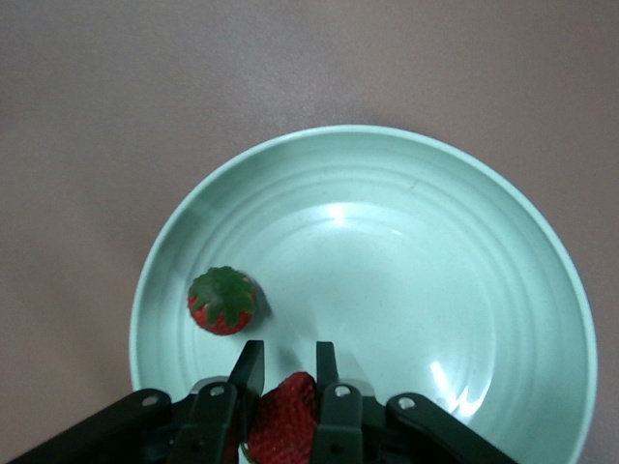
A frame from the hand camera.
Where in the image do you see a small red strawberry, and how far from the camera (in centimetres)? column 285, row 416, 13.3 centimetres
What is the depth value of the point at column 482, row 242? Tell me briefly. Looks like 16.9 centimetres.
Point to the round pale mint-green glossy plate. column 464, row 271
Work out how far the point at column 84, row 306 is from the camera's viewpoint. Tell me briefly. Estimated at 20.7 centimetres.
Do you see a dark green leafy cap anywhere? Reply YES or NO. YES
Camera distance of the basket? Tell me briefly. The camera can't see the basket from here.
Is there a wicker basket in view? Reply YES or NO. NO
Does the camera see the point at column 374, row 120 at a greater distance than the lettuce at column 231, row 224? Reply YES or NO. This photo doesn't show any lettuce.
